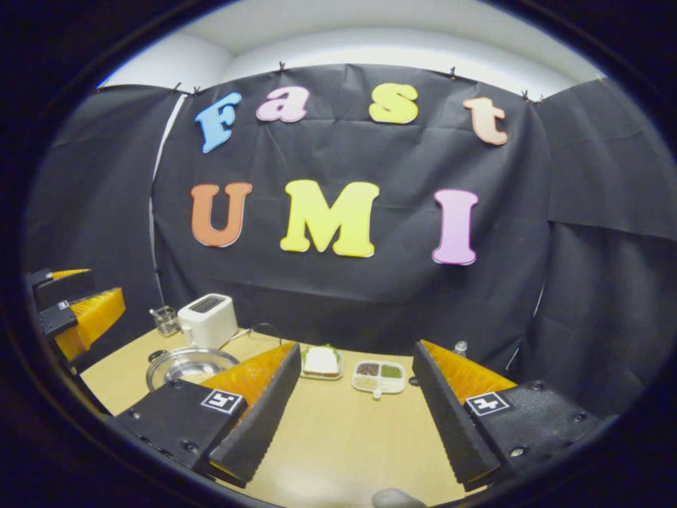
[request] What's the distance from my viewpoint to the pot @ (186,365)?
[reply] 476 millimetres, roughly.
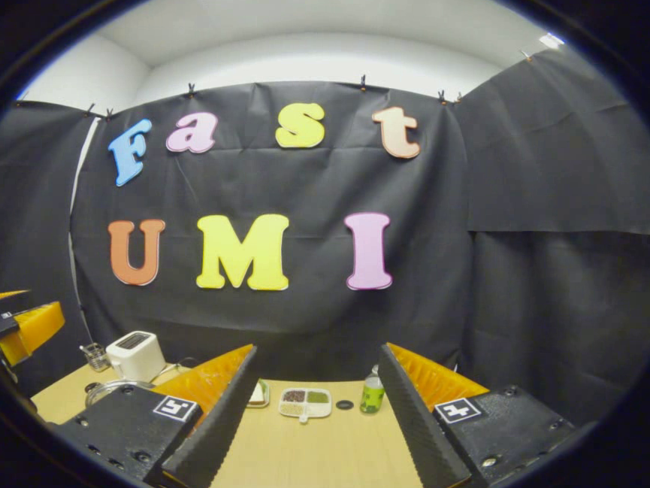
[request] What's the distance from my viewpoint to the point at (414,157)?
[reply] 885 millimetres, roughly.
